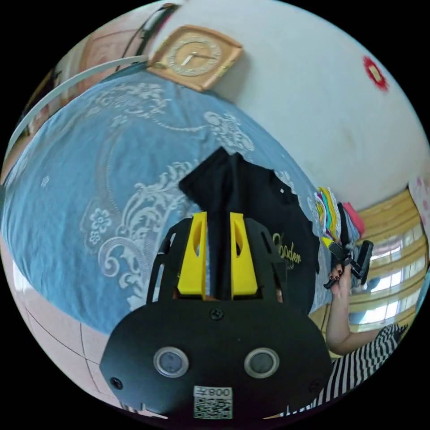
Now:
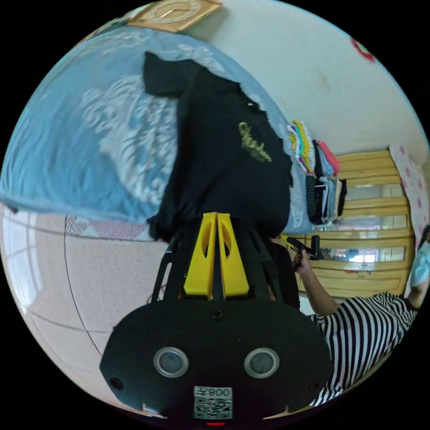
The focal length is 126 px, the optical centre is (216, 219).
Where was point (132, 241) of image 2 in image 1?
hidden
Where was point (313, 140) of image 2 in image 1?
[338, 204]
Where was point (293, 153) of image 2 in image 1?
[320, 227]
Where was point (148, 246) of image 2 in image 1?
hidden
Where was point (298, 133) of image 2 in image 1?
[325, 202]
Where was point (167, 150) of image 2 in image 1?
hidden
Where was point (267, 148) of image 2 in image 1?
[295, 249]
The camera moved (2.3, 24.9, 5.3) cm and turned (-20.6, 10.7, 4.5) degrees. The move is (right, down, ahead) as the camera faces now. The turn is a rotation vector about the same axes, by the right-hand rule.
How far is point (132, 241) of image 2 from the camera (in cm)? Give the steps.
Same point in image 1: hidden, so can't triangulate
Estimated depth ≈ 72.7 cm
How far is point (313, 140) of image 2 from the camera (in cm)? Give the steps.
Same point in image 1: (338, 204)
Lens distortion: too large to triangulate
Estimated depth ≈ 102.2 cm
